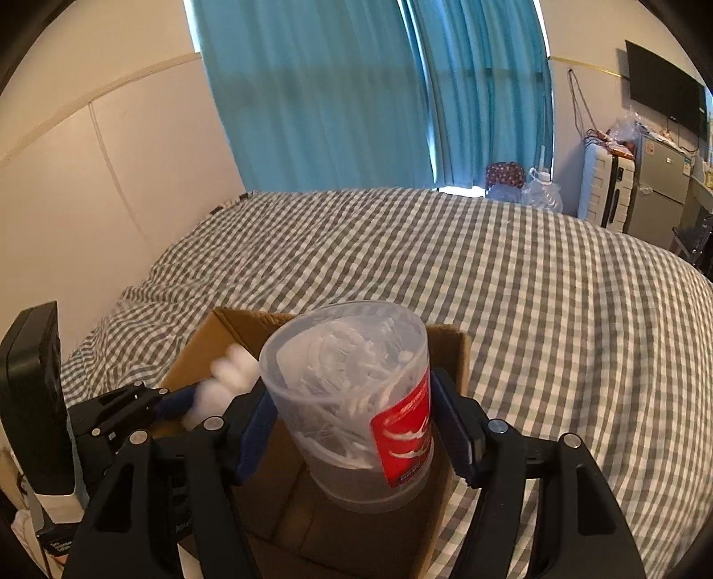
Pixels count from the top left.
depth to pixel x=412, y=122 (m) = 1.445
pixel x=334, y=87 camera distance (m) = 0.876
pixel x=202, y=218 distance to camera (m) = 0.600
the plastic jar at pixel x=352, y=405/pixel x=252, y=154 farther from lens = pixel x=252, y=154
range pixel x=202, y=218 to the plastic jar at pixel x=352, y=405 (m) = 0.696
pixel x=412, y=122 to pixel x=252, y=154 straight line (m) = 1.186
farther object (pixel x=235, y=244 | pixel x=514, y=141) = pixel x=514, y=141
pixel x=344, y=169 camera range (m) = 1.078
